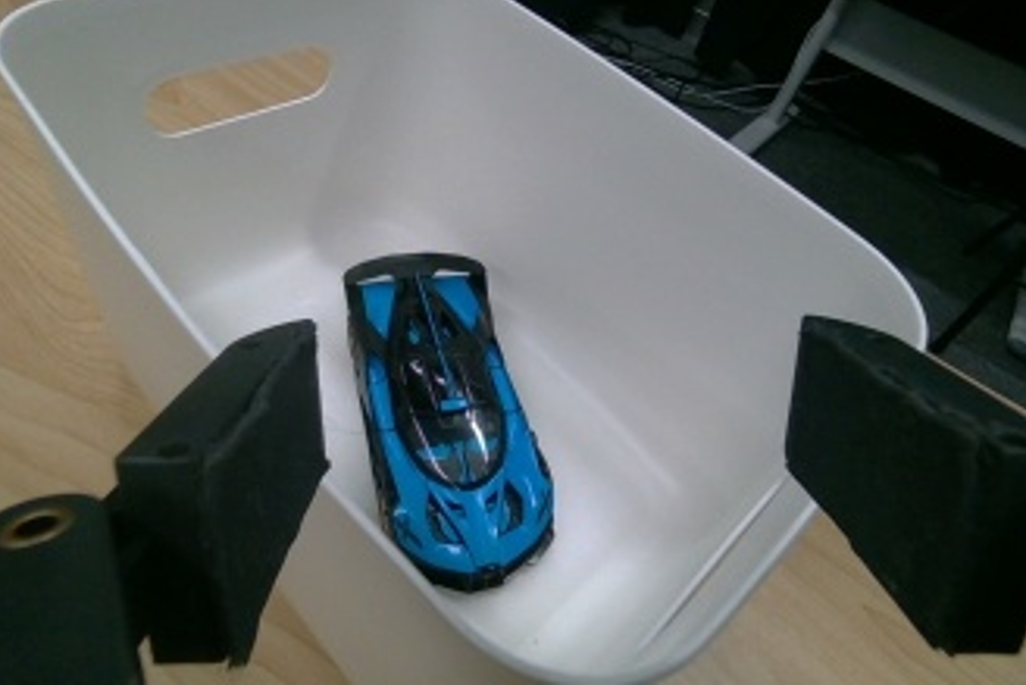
open gripper how much for the car seen at [461, 473] in centimetres? Number only.
6.4
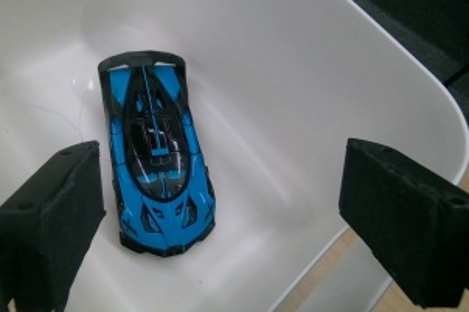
open gripper how much for the blue toy car seen at [163, 185] in centimetres? Number only.
6.2
